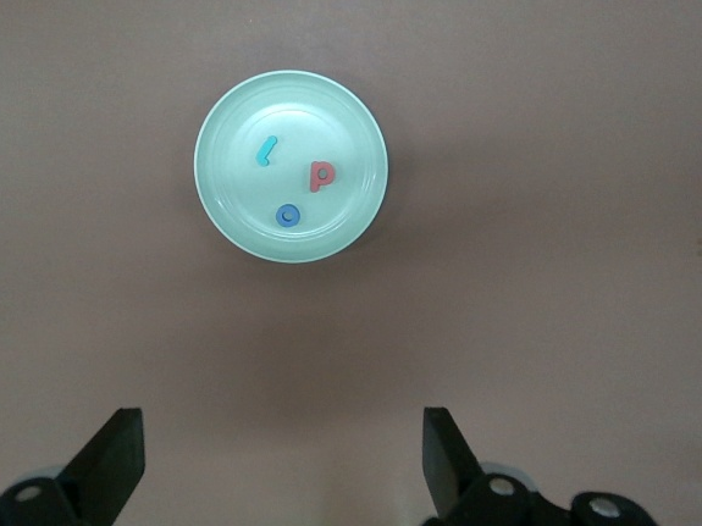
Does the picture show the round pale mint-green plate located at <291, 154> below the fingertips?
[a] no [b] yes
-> [a] no
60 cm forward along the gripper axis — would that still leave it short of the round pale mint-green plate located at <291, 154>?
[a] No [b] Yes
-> [a] No
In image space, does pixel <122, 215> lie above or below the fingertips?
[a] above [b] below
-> [a] above
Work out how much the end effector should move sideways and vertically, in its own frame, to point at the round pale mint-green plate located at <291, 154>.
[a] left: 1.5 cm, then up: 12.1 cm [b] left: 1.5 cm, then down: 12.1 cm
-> [a] left: 1.5 cm, then up: 12.1 cm
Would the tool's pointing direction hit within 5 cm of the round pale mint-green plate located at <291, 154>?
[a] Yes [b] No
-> [b] No
